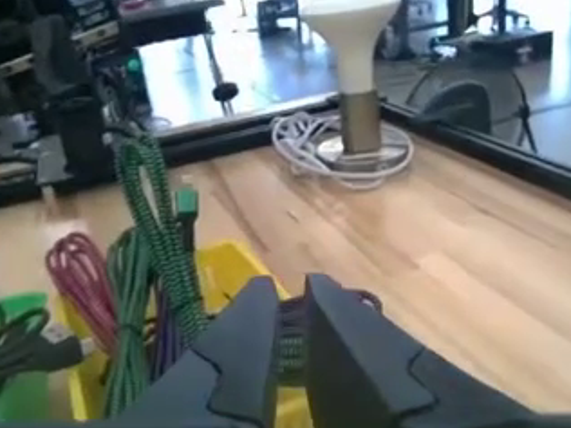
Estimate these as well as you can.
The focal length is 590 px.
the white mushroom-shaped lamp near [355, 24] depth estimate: 526 millimeters.
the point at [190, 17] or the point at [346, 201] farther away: The point at [190, 17].
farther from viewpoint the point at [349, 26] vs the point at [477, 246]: The point at [349, 26].
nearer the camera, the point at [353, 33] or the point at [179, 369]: The point at [179, 369].
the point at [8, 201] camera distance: 627 millimeters.
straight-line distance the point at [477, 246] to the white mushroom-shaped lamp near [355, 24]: 225 millimeters.
